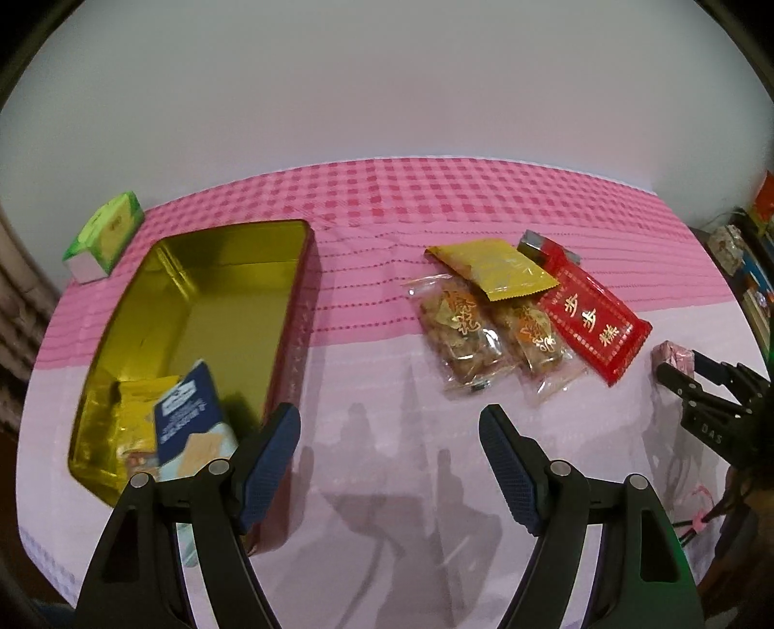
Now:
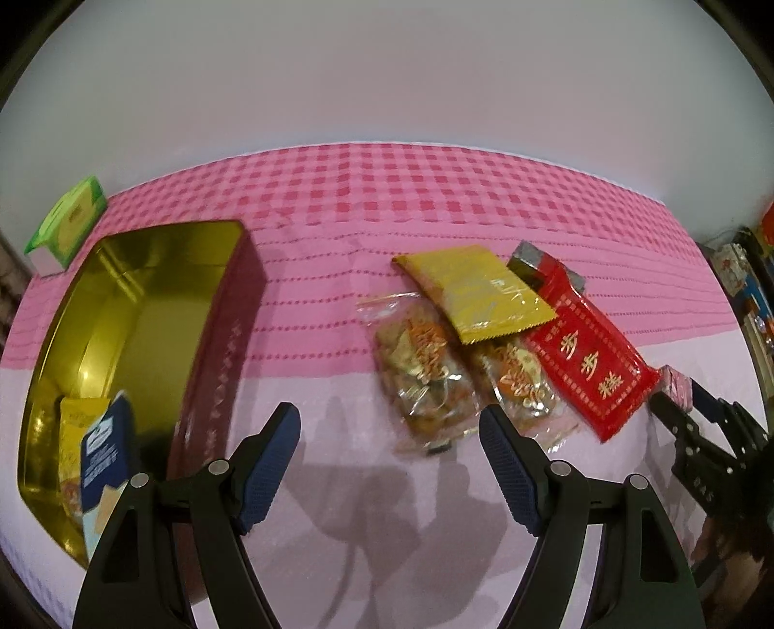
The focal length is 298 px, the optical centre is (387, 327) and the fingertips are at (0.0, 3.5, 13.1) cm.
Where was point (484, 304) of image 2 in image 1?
[502, 275]
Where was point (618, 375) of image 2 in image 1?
[614, 327]
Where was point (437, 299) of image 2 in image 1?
[466, 274]
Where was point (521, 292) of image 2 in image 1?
[529, 267]
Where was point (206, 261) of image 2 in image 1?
[269, 257]
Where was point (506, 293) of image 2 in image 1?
[518, 268]
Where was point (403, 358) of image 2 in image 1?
[445, 317]
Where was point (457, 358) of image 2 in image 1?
[486, 317]
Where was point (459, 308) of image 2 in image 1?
[484, 278]
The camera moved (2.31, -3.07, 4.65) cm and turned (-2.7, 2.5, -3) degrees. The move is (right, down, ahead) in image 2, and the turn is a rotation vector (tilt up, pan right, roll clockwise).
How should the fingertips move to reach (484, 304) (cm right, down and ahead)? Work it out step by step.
Match in image 1: (502, 275)
Lens distortion: too large to triangulate
Estimated depth ≈ 15.7 cm
Right of the camera ≈ 5.3 cm
Down from the camera ≈ -1.2 cm
Offset = (right, down, depth) − fingertips = (5.3, -1.2, 15.7) − (0.0, 3.5, 13.1) = (5.3, -4.7, 2.6) cm
Is that point where the fingertips would close? no
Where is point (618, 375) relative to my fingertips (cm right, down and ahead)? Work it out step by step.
Match in image 1: (614, 327)
Lens distortion: too large to triangulate
Estimated depth ≈ 14.5 cm
Right of the camera ≈ 14.6 cm
Down from the camera ≈ 3.1 cm
Offset = (right, down, depth) − fingertips = (14.6, 3.1, 14.5) − (0.0, 3.5, 13.1) = (14.6, -0.4, 1.4) cm
Is that point where the fingertips would close? no
